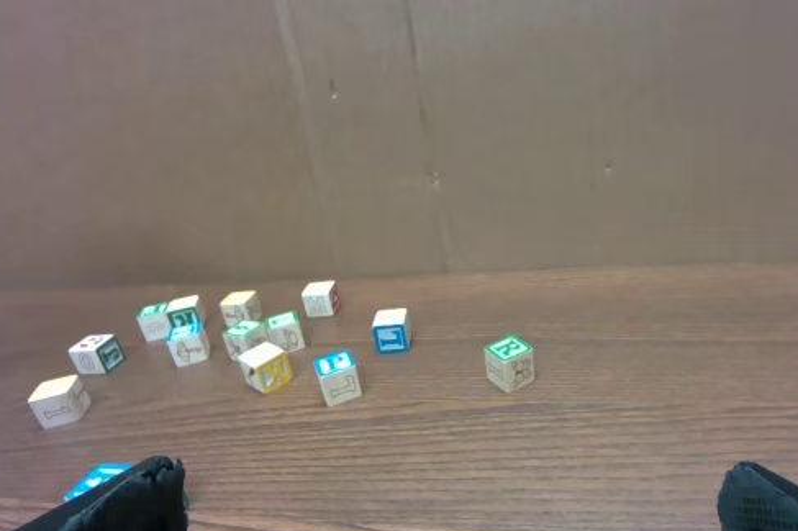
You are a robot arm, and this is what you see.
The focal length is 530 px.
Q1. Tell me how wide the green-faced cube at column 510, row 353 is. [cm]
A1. 3.5 cm

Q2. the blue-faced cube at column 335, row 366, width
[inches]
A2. 1.2 in

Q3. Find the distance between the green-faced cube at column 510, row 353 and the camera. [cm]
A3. 42.0 cm

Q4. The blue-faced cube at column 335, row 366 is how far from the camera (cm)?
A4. 43.4 cm

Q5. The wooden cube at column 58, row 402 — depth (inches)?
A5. 17.6 in

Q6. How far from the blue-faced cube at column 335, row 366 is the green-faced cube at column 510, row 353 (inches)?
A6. 5.6 in

